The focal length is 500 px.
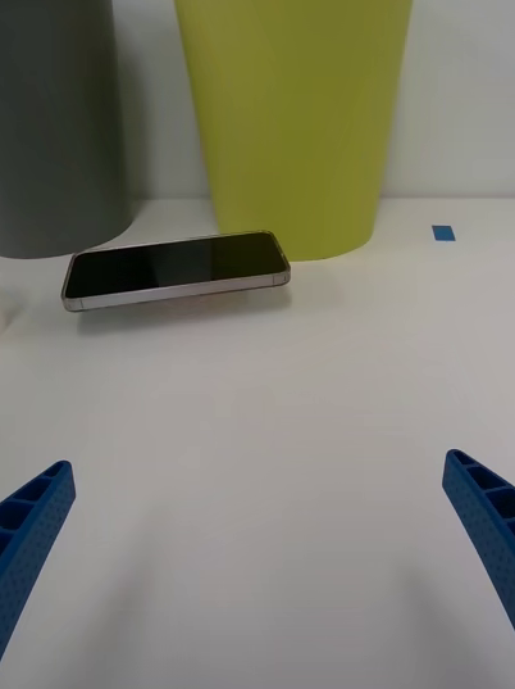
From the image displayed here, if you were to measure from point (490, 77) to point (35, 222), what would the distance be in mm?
472

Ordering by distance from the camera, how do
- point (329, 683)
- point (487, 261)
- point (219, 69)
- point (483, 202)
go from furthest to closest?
point (483, 202)
point (487, 261)
point (219, 69)
point (329, 683)

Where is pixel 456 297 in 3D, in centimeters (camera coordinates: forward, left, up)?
(38.9, -15.5, 3.7)

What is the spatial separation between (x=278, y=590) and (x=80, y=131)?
1.339 ft

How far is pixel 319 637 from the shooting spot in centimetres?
19.2

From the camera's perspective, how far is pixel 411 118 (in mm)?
527

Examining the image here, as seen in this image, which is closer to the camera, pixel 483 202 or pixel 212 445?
pixel 212 445

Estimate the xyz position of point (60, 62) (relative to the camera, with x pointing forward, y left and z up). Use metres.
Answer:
(0.397, 0.160, 0.230)

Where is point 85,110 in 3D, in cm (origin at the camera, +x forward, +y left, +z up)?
(43.4, 15.2, 20.6)

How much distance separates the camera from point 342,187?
1.371ft

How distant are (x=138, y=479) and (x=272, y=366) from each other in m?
0.11

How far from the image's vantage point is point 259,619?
0.20 meters

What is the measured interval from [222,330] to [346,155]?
0.578 ft

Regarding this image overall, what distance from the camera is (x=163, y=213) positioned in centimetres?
57.4

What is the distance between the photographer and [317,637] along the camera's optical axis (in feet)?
0.63

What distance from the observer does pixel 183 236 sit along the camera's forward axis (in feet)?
1.70

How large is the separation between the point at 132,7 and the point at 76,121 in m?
0.17

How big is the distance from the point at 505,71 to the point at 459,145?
80 millimetres

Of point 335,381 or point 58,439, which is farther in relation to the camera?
point 335,381

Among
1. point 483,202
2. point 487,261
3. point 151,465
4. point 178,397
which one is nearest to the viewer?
point 151,465

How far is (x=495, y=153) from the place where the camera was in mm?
537

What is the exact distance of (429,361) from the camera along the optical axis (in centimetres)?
32.5

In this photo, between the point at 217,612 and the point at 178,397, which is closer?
the point at 217,612
